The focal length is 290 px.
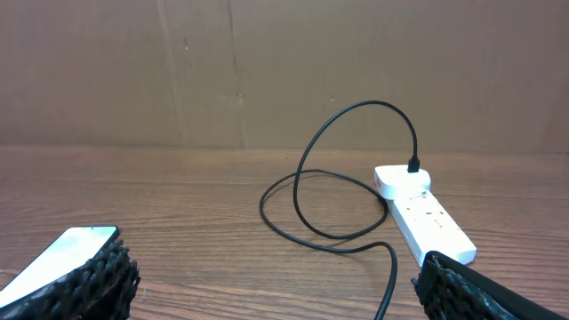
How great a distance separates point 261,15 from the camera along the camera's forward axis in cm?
53.9

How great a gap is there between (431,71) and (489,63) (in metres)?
0.099

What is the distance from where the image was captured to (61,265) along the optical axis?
0.337 metres

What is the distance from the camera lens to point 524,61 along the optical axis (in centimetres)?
51.3

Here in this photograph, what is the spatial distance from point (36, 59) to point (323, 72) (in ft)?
2.100

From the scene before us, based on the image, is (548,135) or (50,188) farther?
(548,135)

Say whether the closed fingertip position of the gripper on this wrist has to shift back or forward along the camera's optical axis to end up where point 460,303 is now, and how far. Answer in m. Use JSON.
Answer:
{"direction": "back", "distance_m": 0.018}

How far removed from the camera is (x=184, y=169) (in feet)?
1.879

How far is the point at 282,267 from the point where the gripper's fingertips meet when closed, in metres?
0.257

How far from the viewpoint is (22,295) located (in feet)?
0.991

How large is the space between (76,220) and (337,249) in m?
0.386

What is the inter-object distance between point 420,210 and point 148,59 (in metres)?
0.588

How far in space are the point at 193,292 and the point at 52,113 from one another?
659mm

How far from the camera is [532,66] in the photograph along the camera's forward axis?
0.514 meters

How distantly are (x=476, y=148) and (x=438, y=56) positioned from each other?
0.686ft

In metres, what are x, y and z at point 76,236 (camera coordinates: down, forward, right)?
(0.105, 0.383, -0.275)

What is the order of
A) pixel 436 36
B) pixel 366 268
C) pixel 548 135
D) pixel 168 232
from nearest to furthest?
pixel 366 268 < pixel 168 232 < pixel 436 36 < pixel 548 135

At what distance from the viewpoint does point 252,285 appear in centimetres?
31.3

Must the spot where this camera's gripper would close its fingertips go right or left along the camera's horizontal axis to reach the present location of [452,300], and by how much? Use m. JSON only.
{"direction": "right", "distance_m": 0.048}

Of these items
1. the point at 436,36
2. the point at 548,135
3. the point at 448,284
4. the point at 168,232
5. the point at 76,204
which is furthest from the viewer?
the point at 548,135

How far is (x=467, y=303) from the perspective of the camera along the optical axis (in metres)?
0.073

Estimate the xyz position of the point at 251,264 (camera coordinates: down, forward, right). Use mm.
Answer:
(125, 341, -37)

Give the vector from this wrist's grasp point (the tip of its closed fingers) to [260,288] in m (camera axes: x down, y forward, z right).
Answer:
(0.105, 0.215, -0.022)

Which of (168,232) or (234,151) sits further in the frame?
(234,151)

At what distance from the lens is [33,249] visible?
378mm

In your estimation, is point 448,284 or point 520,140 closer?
point 448,284

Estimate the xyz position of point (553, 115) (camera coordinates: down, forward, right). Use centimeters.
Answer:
(-8.2, 54.3, 51.5)
